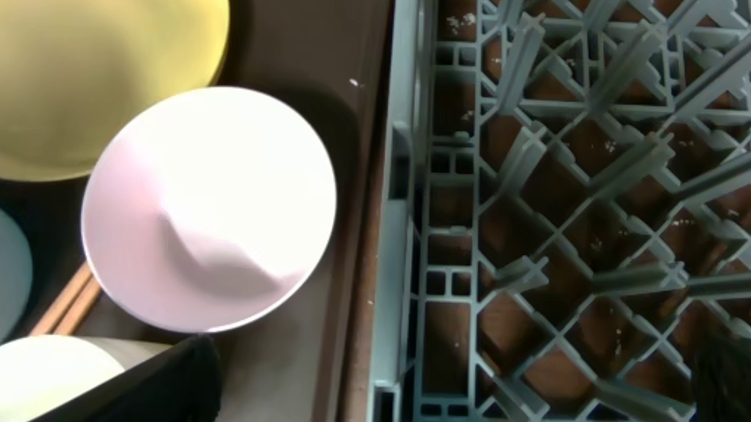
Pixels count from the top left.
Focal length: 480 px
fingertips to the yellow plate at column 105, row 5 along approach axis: 9.8 in.
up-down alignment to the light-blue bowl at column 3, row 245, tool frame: Down 2.1 in.
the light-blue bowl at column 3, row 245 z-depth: 9.8 in.
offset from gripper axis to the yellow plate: Left 8.5 in; up 2.3 in.
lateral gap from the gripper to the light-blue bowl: Left 9.2 in.
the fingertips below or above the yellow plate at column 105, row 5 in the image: Below.
